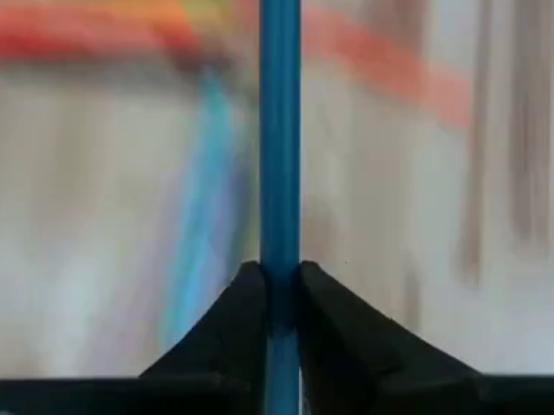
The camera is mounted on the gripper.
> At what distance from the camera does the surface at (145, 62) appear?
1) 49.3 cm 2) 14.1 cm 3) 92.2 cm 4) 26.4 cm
4
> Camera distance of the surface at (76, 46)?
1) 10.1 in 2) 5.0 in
1
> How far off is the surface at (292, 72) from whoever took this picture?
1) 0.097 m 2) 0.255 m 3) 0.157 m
1
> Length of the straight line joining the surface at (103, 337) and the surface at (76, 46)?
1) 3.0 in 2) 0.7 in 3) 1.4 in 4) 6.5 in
4
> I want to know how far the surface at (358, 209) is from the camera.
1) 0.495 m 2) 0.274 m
2
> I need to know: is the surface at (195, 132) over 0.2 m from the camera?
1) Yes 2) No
1
